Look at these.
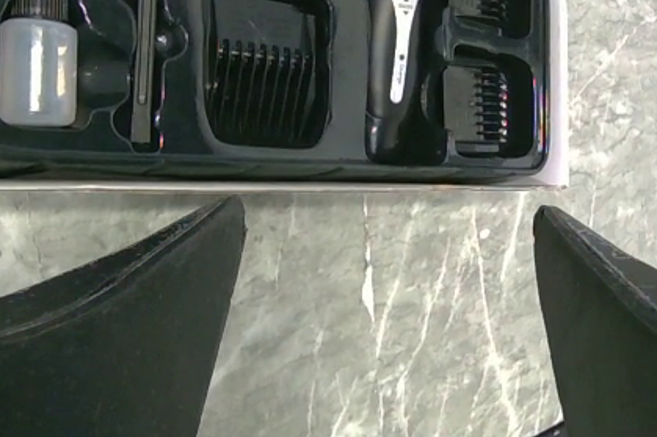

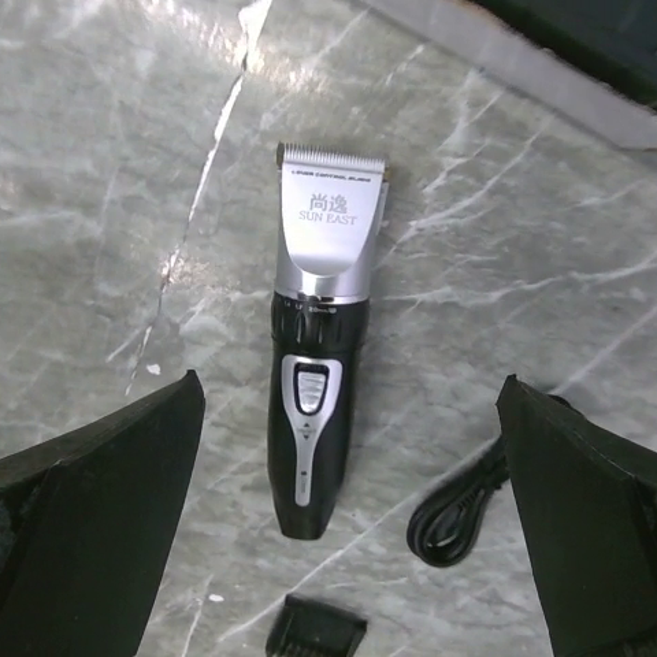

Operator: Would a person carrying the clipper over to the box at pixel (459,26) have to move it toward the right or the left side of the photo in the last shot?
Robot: right
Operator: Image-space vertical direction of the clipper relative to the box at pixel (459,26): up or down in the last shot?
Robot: down
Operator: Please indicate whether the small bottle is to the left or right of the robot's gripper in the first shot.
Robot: left
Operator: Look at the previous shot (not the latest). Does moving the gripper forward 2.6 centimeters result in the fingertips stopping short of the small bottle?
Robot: Yes
